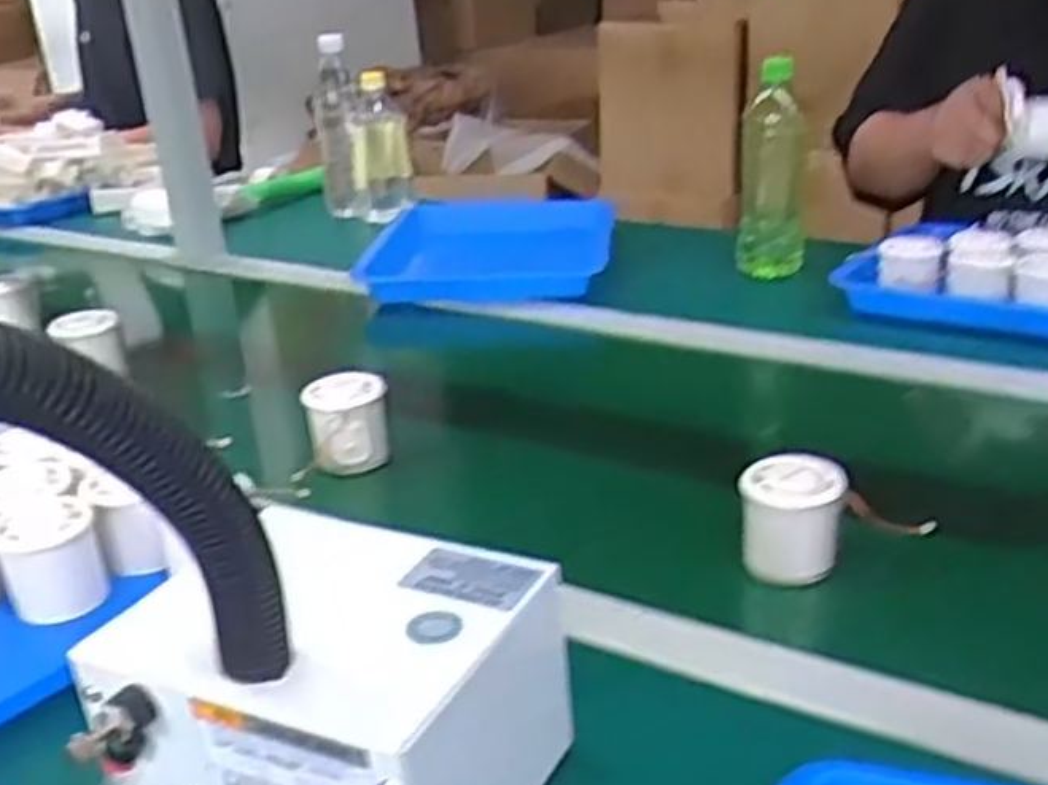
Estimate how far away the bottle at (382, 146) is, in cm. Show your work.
Edge pixels: (378, 69), (386, 224)
True span ≈ 20.2 cm
Span in the image = √((386 − 378)² + (224 − 69)²) = 155 px
Focal length ≈ 1130 px
Distance = focal length × true span / span in the image = 1130 × 20.2 / 155 = 147.3 cm
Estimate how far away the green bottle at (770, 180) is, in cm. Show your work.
Edge pixels: (771, 55), (771, 280)
True span ≈ 23.4 cm
Span in the image = 280 − 55 = 225 px
Distance = focal length × true span / span in the image = 1130 × 23.4 / 225 = 117.5 cm
